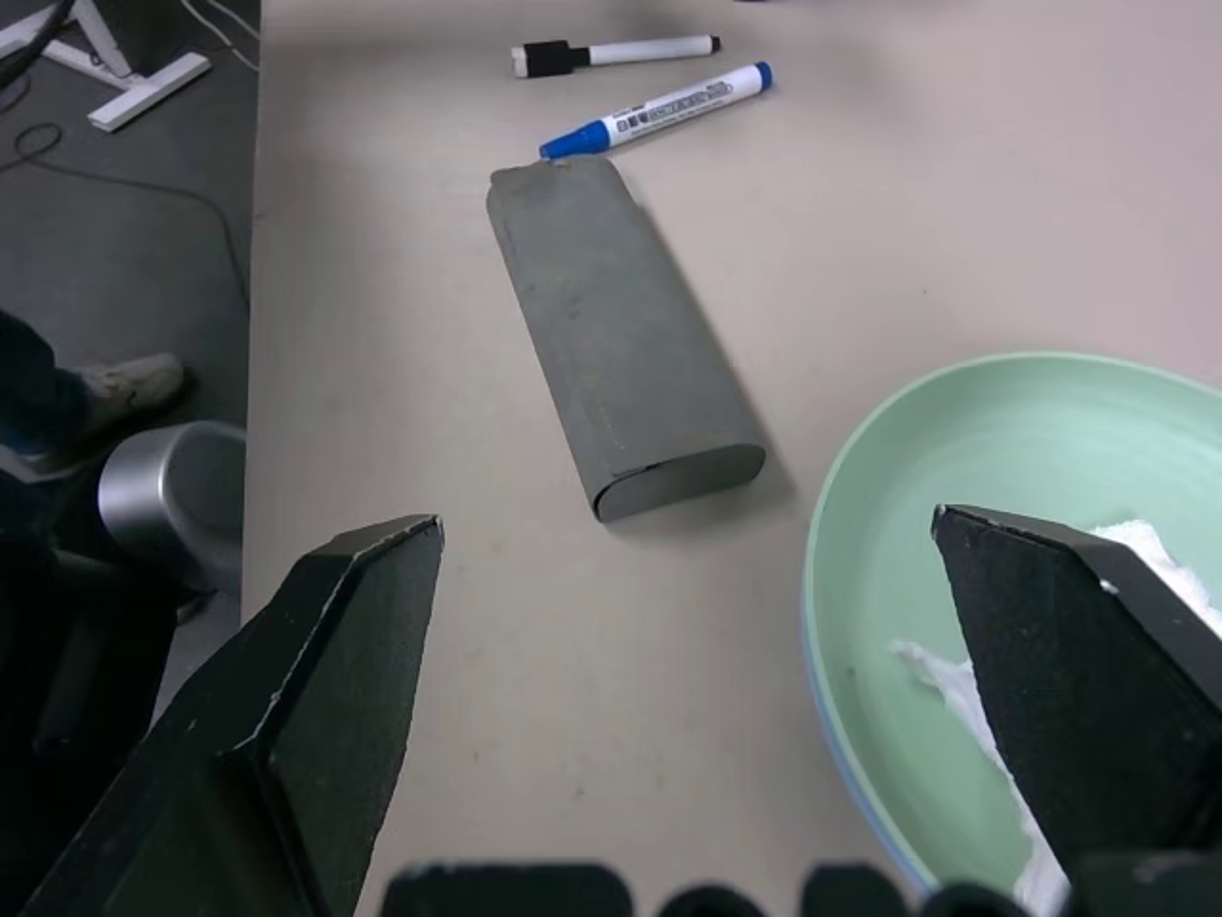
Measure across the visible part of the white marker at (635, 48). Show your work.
Actual span: about 10.7 cm
Endpoints: (514, 62), (719, 39)
Span in pixels = sqrt((719 - 514)^2 + (62 - 39)^2) = 206 px
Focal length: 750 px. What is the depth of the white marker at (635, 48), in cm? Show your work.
Distance = focal length * actual span / span in pixels = 750 * 10.7 / 206 = 39.0 cm
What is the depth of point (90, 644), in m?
0.32
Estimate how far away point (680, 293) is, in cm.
28.1
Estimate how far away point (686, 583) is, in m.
0.24
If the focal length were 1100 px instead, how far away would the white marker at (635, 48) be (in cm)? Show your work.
Distance = focal length * actual span / span in pixels = 1100 * 10.7 / 206 = 57.1 cm
